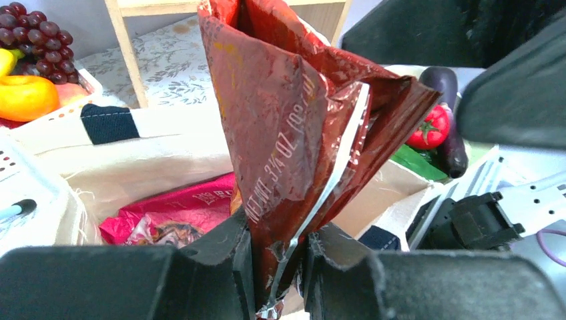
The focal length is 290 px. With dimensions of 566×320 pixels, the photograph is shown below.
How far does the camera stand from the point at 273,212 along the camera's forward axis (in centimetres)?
8.5

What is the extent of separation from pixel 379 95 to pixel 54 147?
27.3 cm

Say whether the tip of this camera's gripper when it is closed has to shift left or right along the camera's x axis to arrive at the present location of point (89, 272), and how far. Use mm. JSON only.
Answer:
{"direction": "left", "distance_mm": 20}

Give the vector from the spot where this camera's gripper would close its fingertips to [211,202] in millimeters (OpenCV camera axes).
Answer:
(-105, 39, 270)

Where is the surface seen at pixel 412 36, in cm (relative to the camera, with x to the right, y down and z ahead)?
(6.1, -6.1, 13.7)

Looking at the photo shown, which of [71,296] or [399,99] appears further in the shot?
[399,99]

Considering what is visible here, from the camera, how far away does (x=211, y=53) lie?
0.092m

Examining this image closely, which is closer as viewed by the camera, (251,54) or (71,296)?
(71,296)

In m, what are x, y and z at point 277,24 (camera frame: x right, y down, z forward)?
(-0.002, -0.043, 0.088)

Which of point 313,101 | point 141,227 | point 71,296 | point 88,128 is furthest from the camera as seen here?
point 141,227

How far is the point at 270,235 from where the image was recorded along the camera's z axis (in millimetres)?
87

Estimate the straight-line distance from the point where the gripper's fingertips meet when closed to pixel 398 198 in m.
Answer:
0.167

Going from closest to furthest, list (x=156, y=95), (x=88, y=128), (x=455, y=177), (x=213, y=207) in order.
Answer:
(x=88, y=128)
(x=213, y=207)
(x=455, y=177)
(x=156, y=95)

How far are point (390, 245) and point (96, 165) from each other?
26.6cm

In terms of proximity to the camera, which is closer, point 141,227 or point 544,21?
point 544,21

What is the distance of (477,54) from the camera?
0.145m

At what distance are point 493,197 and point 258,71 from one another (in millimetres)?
431

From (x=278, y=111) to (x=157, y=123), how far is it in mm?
213

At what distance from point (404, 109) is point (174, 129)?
0.234 m

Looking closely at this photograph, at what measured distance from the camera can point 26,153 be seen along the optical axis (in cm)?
20.7

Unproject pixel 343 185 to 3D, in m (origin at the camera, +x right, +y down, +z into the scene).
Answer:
(0.016, 0.006, 0.077)

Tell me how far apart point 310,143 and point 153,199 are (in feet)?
1.110

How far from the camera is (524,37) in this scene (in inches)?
4.98

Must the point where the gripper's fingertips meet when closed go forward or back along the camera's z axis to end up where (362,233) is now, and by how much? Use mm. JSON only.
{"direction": "forward", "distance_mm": 100}

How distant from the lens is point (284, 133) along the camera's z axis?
77 mm

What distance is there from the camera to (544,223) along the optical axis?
354mm

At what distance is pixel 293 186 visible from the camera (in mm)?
78
